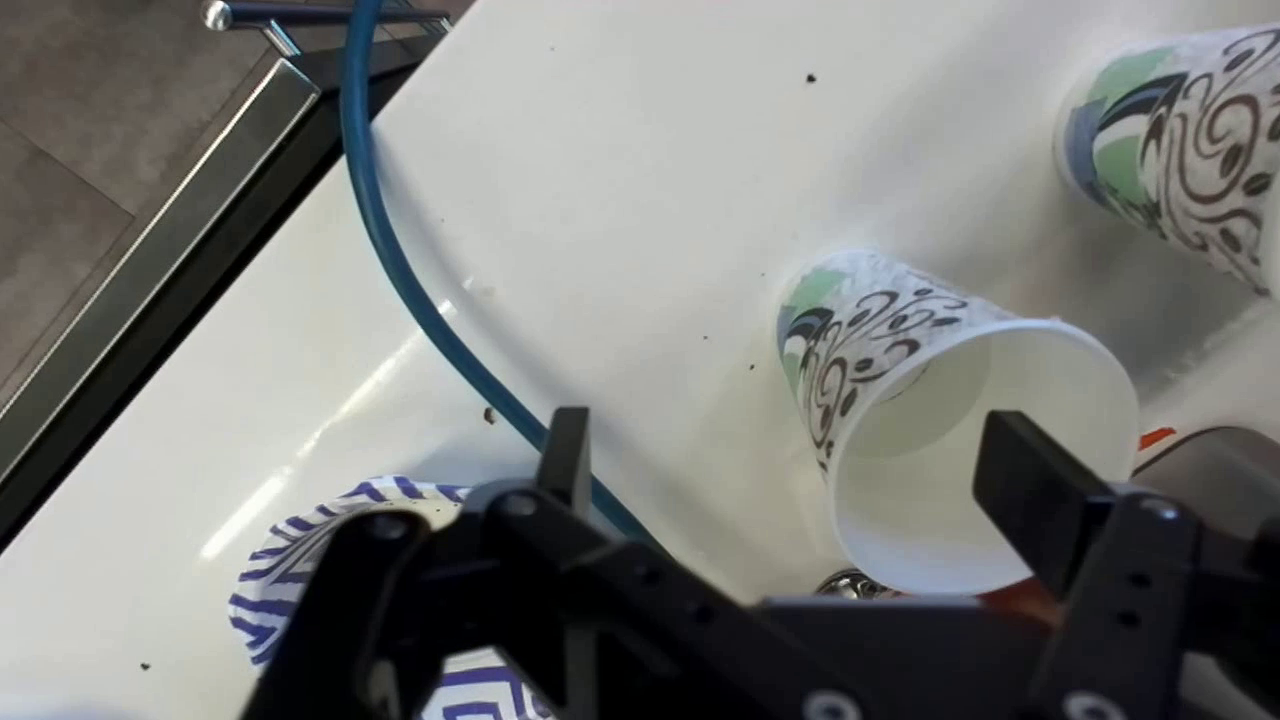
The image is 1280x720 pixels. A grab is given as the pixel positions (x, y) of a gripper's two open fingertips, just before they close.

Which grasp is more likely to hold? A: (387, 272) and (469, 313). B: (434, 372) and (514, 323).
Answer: B

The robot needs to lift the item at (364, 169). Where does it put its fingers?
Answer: [[394, 314], [466, 277]]

